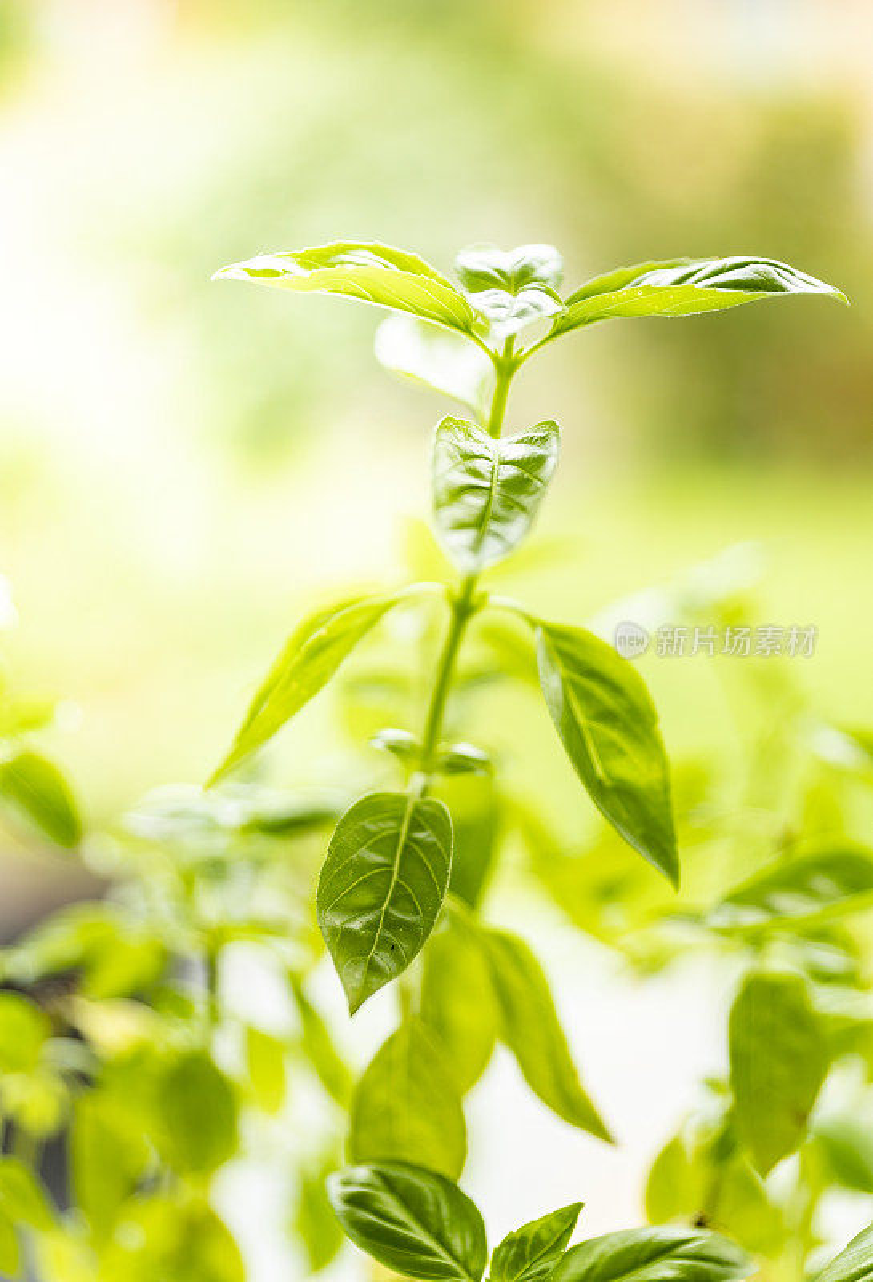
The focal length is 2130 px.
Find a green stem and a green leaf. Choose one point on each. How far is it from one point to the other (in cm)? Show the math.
Green stem: at (462, 596), depth ≈ 37.0 cm
Green leaf: at (684, 289), depth ≈ 33.7 cm
Gap across the image ≈ 5.9 cm
Depth gap = 37.0 − 33.7 = 3.3 cm
Straight-line distance = √(gap across the image² + depth gap²) = √(5.9² + 3.3²) = 6.8 cm
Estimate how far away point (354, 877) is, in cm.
33.9
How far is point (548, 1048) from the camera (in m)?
0.383
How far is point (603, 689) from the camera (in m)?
0.356
